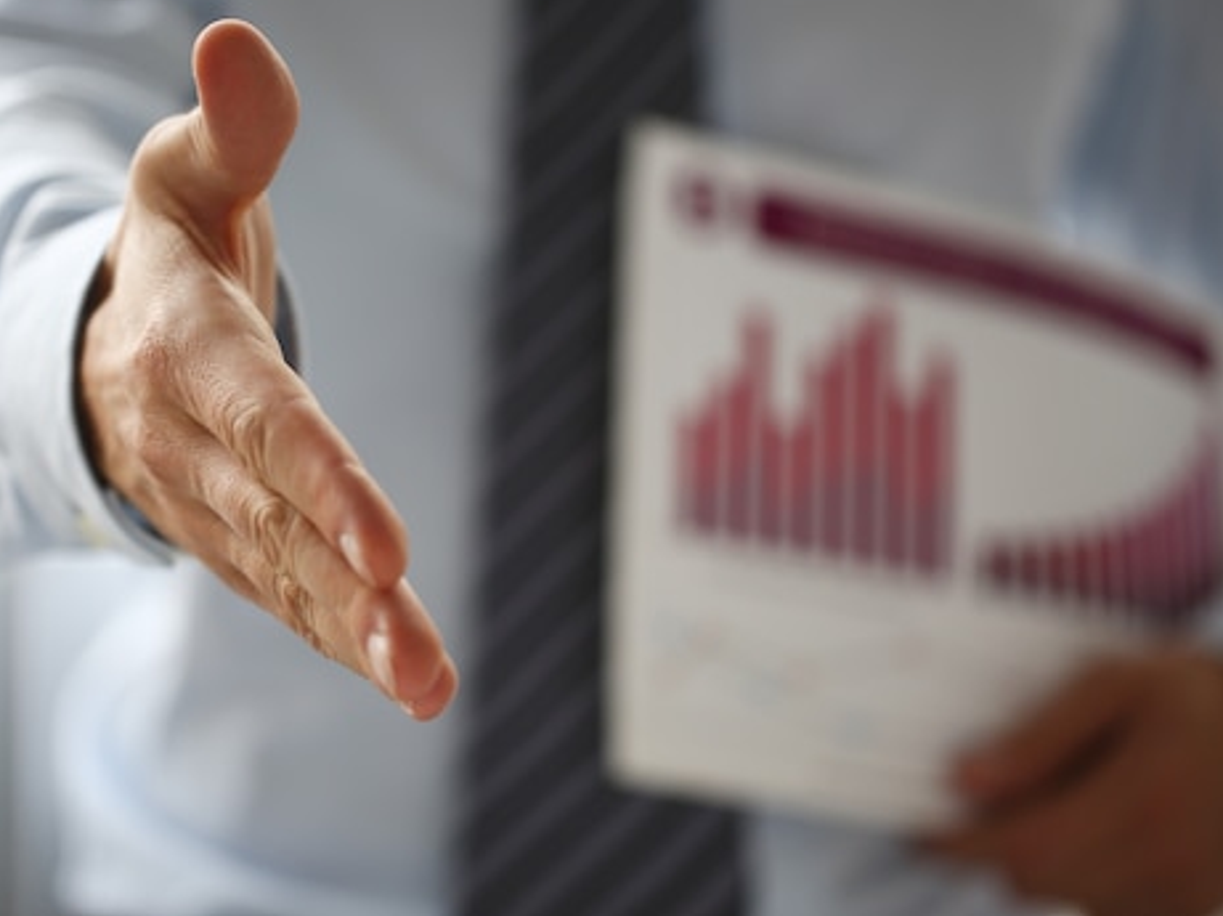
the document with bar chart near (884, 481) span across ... 228mm.
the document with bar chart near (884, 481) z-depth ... 825mm.
